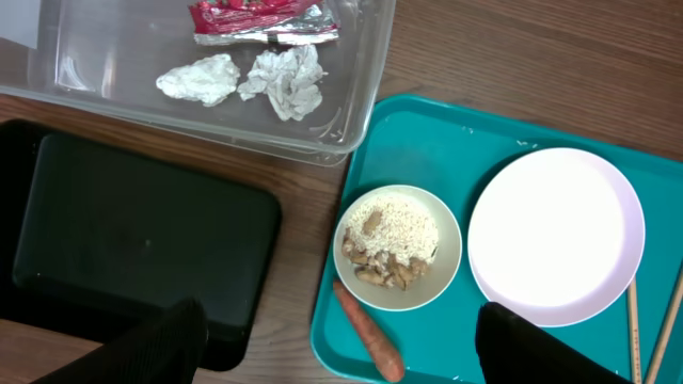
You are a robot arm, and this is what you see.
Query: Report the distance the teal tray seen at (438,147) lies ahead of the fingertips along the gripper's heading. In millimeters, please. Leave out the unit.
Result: 274
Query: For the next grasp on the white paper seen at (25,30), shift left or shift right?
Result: left
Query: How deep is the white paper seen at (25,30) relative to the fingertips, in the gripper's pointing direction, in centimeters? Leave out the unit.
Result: 26.5
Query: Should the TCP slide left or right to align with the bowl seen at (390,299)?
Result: right
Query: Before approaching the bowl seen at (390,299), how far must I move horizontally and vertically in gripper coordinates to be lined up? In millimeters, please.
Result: right: 47, down: 170
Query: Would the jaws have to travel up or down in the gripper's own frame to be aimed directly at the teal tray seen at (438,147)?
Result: down
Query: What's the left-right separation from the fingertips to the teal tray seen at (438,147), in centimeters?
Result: right: 9.9
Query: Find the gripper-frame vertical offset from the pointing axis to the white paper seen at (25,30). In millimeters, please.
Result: up: 67
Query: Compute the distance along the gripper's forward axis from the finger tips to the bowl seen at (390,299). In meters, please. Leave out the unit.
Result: 0.188
